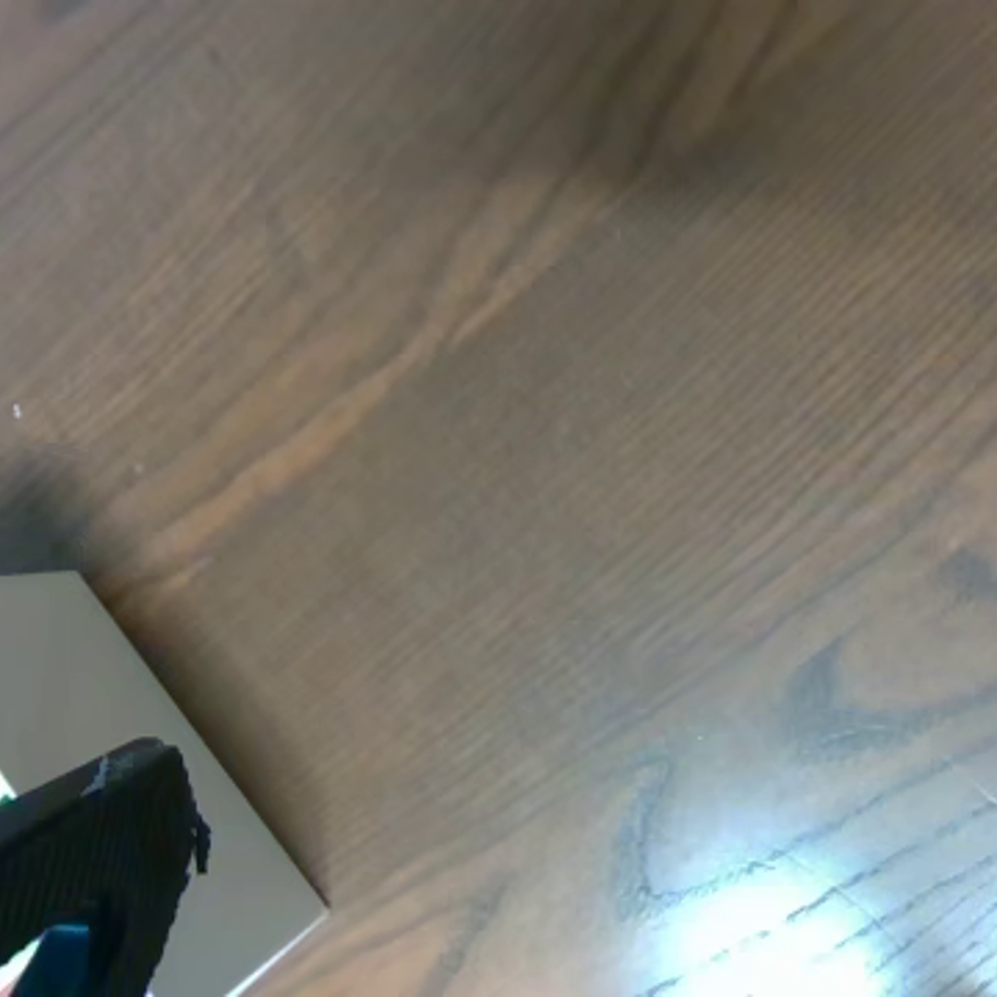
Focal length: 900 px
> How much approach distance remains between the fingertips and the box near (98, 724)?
20.5 cm.
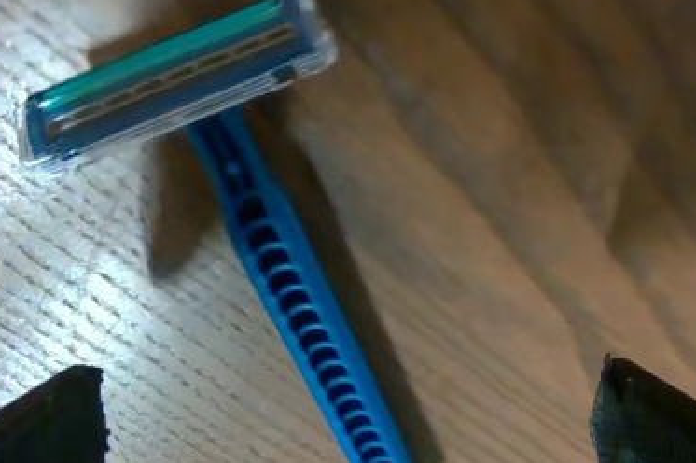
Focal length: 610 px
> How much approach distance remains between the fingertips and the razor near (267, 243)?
1.5 cm.
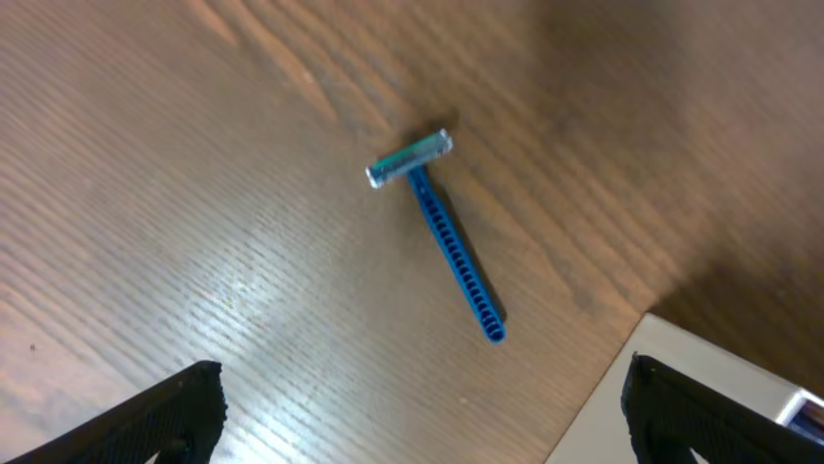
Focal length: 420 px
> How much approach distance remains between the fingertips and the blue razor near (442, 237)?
12.7 cm.
